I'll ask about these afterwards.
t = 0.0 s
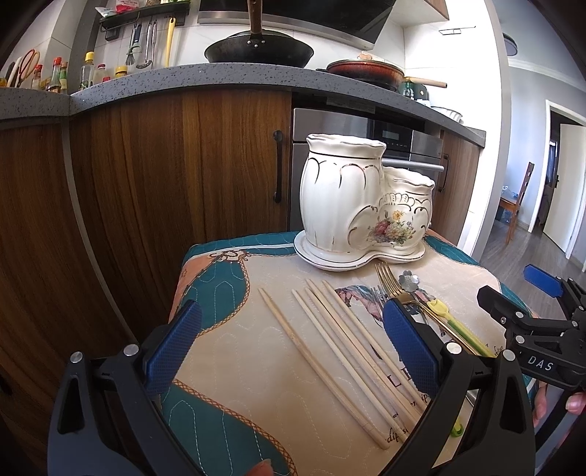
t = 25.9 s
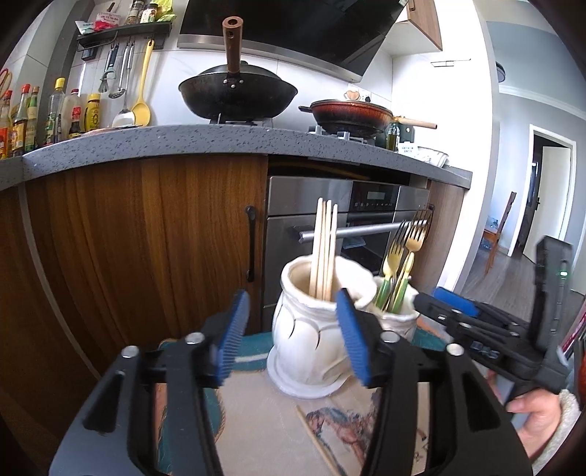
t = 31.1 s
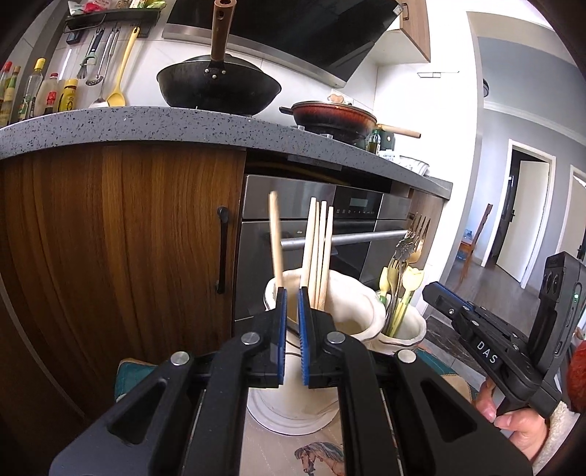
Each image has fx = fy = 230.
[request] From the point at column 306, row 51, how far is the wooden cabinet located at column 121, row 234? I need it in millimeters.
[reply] They're about 1002 millimeters apart.
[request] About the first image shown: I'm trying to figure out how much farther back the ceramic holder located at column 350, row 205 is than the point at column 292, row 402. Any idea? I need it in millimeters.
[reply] Depth difference is 81 millimeters.
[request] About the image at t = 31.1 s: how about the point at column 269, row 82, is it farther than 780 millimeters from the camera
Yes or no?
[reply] No.
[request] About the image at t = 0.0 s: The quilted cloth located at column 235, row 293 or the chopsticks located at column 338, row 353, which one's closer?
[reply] The chopsticks, by the look of it.
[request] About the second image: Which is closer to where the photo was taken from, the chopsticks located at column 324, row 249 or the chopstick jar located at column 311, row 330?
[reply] The chopstick jar is closer to the camera.
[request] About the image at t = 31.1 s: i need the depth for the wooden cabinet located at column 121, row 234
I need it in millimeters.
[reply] About 254 millimeters.
